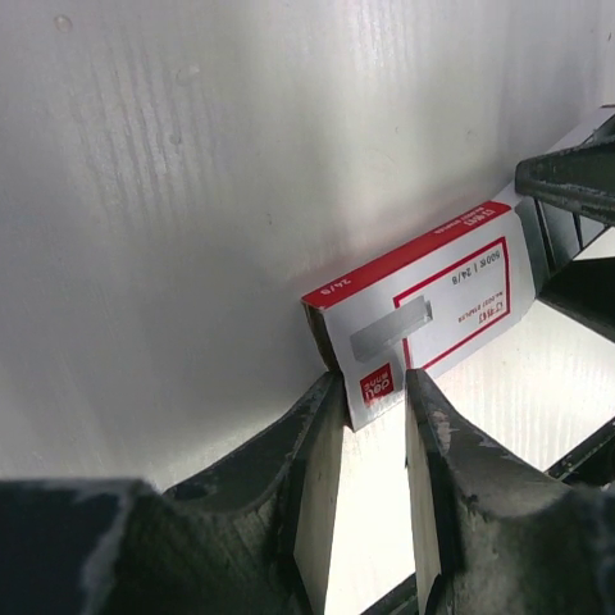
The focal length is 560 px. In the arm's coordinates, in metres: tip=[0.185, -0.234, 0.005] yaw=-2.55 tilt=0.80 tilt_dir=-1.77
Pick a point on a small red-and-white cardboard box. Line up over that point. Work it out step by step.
Small red-and-white cardboard box: at (418, 308)
Where the gripper would land: (369, 378)
Error right in the picture ≈ 0.014 m
Error up in the picture ≈ 0.019 m
Picture right, in the arm's axes = (cos(yaw), sin(yaw)) = (cos(-2.55), sin(-2.55)) = (-0.830, -0.558)
Picture up, in the arm's axes = (-sin(yaw), cos(yaw)) = (0.558, -0.830)
Move = error right × picture right + error up × picture up = 0.014 × (-0.830, -0.558) + 0.019 × (0.558, -0.830) = (-0.001, -0.024) m
Target = tip + move = (0.185, -0.234) + (-0.001, -0.024) = (0.184, -0.258) m
Distance to move = √((-0.001)² + (-0.024)²) = 0.024 m
Already lined up (within 0.02 m)? 0.024 ≥ 0.02, so no
